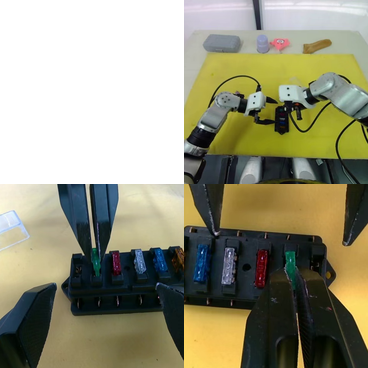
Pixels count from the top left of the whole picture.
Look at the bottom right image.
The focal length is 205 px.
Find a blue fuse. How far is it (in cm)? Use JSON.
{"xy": [202, 269], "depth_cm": 11.1}
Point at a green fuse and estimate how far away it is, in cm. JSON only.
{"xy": [289, 261], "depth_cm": 10.8}
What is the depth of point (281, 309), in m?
0.064
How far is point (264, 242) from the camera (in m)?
0.120
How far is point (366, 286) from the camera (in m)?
0.139
